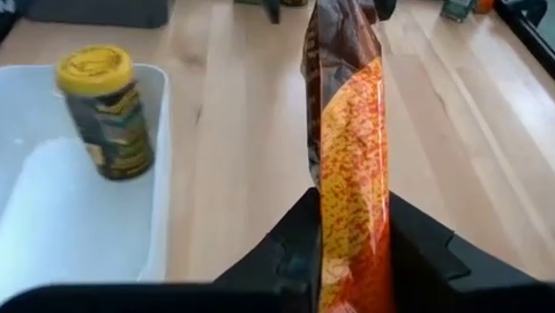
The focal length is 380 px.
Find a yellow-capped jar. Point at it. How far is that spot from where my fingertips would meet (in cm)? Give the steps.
Where the fingertips would meet: pixel (342, 206), depth ≈ 10.9 cm
Yellow-capped jar: pixel (96, 81), depth ≈ 25.3 cm
Ahead = object depth - fingertip depth = 25.3 - 10.9 = 14.4 cm
Right of the fingertips ≈ -15.3 cm
Down from the fingertips ≈ -6.0 cm
Distance = sqrt(ahead^2 + right^2 + down^2) = sqrt(14.4^2 + (-15.3)^2 + (-6.0)^2) = 21.9 cm
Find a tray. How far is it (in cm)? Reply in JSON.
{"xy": [45, 224], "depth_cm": 29.4}
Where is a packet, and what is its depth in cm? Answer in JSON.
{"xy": [343, 64], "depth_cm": 9.4}
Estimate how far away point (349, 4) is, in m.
0.10
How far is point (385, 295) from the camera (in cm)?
7.6
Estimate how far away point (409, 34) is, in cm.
55.7
